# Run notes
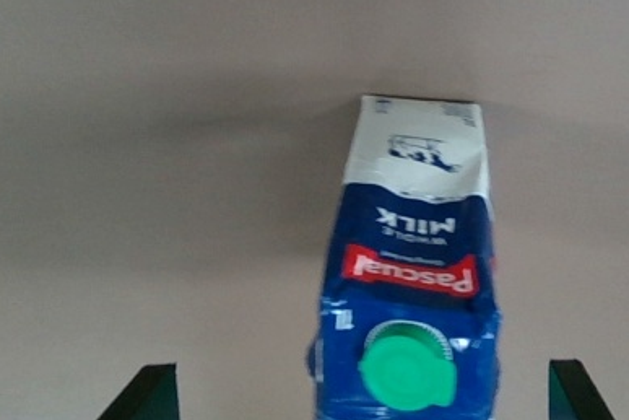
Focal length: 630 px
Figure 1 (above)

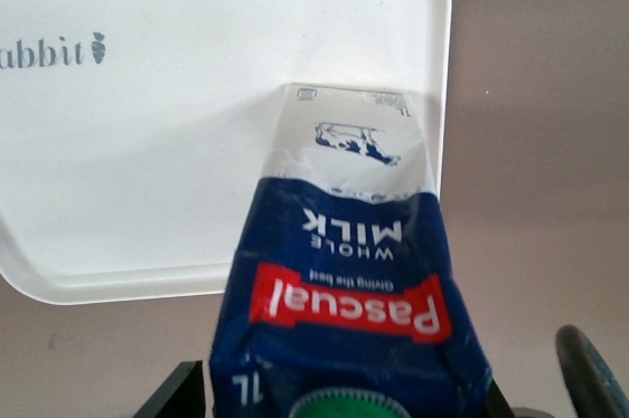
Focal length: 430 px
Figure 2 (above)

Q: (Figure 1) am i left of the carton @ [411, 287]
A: yep
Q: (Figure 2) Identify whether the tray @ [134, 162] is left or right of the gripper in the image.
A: Easy: left.
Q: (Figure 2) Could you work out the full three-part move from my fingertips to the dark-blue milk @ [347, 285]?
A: It's 0.7cm right, 4.0cm up and 2.9cm back.
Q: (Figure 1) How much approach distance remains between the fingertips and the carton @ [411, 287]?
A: The carton @ [411, 287] is 8.5cm ahead.
